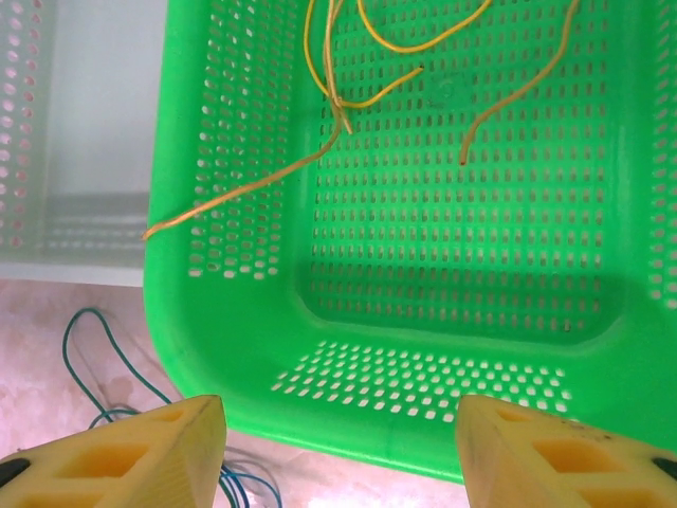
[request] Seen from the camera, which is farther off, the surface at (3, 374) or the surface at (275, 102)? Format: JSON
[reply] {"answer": "surface at (3, 374)"}
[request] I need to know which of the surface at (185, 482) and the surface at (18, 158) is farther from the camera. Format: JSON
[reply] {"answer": "surface at (18, 158)"}
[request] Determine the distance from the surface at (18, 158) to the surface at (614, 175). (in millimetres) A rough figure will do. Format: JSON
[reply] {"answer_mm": 457}
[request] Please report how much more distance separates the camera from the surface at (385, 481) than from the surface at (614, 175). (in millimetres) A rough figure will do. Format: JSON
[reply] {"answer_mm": 39}
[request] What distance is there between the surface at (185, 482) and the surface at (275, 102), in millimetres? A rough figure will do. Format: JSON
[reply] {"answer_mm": 238}
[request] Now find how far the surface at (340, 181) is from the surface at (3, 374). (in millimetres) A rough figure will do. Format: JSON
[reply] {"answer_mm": 378}
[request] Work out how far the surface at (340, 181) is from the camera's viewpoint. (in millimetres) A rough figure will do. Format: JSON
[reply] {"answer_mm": 275}
